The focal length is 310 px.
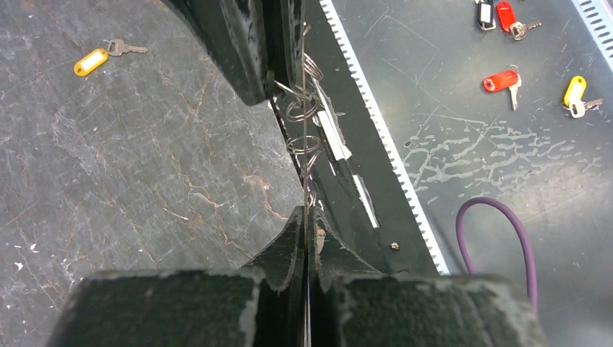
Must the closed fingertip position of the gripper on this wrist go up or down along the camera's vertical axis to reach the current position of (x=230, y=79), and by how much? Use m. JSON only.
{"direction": "up", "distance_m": 0.046}

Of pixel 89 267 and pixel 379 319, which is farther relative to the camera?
pixel 89 267

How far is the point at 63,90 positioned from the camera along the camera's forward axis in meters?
0.408

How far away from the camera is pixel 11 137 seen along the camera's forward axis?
0.395 m

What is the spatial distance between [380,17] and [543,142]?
279 mm

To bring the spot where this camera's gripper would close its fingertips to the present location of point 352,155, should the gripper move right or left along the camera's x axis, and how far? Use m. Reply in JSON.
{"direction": "right", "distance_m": 0.054}

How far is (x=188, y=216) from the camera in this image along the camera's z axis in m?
0.386

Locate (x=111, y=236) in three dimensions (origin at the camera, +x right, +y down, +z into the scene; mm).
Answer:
(-244, 76, 378)

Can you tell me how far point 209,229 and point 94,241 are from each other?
139 millimetres

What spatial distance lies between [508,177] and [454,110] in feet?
0.368

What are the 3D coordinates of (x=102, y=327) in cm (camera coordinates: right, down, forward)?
(-2.0, 1.5, 3.0)

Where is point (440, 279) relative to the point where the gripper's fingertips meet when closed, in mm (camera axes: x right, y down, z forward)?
(16, -7, -116)

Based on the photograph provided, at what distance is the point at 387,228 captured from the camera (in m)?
0.387

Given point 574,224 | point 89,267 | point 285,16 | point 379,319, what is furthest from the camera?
point 574,224

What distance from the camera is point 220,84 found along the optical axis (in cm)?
41.6

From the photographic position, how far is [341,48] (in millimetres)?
429

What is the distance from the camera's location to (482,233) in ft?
1.284

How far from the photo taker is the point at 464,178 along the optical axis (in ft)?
1.321

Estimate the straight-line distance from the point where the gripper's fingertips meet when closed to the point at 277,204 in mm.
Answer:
247

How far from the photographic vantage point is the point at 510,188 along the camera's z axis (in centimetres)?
40.2

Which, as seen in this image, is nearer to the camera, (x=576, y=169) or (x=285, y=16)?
(x=285, y=16)

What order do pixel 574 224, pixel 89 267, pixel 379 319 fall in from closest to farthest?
pixel 379 319, pixel 89 267, pixel 574 224

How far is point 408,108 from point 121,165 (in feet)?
1.246

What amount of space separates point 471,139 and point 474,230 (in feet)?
0.393

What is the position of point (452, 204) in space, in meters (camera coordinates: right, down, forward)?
(0.180, 0.038, 0.396)

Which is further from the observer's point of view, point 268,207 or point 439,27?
point 439,27

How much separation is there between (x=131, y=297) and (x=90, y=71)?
493 mm
